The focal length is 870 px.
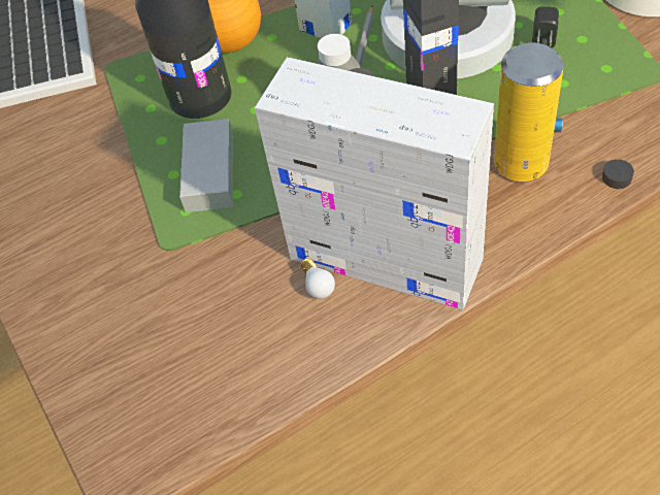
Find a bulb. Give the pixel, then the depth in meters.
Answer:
(318, 279), 0.764 meters

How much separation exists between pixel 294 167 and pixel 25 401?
4.036 ft

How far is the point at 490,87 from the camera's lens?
91.3 centimetres

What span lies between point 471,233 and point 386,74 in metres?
0.306

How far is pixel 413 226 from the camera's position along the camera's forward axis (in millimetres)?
690

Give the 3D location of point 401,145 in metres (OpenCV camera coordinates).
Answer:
(0.051, -0.072, 0.619)

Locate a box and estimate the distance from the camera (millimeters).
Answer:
(378, 177), 659 millimeters

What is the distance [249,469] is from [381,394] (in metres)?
0.280

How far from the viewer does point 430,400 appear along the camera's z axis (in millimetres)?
1635

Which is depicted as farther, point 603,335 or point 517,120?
point 603,335

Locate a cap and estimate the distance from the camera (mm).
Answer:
(618, 173), 817 mm

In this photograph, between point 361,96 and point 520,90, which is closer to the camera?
point 361,96

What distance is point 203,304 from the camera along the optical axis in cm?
79.2

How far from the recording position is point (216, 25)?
3.042 ft

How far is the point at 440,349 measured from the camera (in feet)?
5.566

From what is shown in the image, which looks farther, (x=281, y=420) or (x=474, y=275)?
(x=474, y=275)

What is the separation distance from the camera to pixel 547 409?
159.9 centimetres

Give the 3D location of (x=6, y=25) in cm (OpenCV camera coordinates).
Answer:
(-37.5, -25.8, 102.8)

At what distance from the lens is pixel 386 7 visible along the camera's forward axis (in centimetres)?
95.0

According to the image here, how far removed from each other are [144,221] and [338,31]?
30.9cm
